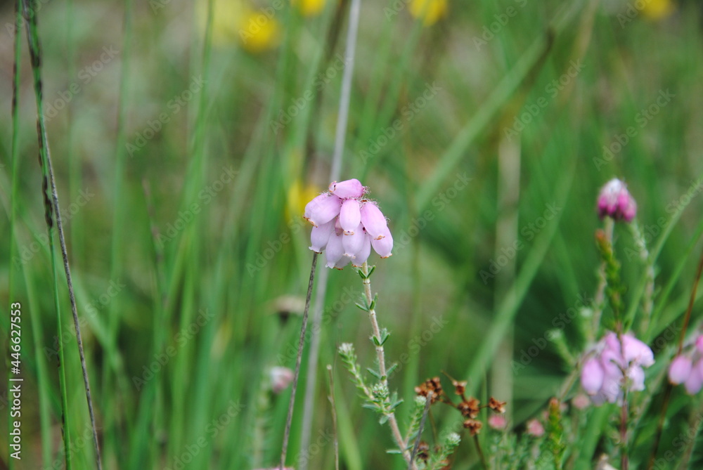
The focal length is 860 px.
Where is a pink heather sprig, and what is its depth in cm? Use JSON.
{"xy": [347, 225], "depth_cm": 17.5}
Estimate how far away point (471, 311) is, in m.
0.35
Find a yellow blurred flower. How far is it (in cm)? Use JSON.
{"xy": [299, 199], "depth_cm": 30.9}
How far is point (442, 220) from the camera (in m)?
0.37
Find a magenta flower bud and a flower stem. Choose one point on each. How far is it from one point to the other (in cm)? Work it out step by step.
Magenta flower bud: at (616, 201), depth ≈ 22.7 cm
Flower stem: at (602, 283), depth ≈ 22.3 cm
Difference in the image plane ≈ 2.2 cm
Depth difference = 22.7 - 22.3 = 0.4 cm
Straight-line distance = √(difference in the image plane² + depth difference²) = √(2.2² + 0.4²) = 2.2 cm
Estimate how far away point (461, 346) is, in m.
0.34
